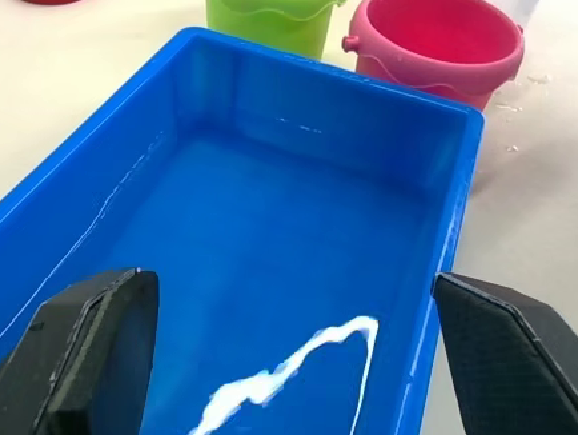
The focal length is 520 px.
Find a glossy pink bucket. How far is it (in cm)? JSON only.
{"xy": [433, 39], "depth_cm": 39.4}
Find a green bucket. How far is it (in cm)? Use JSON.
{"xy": [276, 3], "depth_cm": 34.1}
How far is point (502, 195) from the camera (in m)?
0.355
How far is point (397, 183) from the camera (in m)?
0.333
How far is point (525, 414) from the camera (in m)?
0.067
